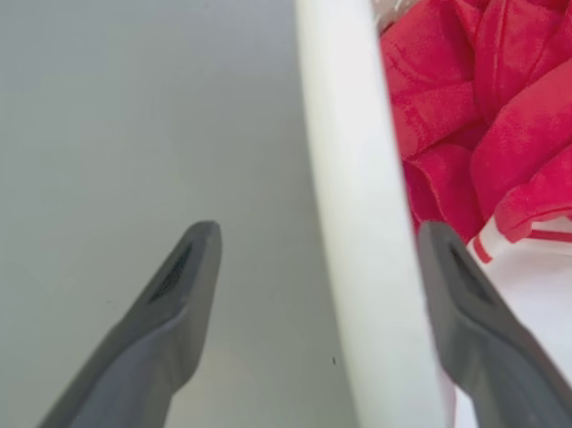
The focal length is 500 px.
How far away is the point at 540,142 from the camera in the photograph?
0.496 ft

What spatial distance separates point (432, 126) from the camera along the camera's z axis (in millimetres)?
177

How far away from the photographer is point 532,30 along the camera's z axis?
16.7 cm

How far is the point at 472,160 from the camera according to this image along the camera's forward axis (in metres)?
0.17

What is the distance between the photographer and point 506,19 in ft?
0.55

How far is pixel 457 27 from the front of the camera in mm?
176

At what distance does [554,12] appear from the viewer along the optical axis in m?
0.17

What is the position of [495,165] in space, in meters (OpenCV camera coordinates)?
(0.067, -0.016, 0.159)

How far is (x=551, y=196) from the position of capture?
142mm

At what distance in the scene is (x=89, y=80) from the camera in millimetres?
230
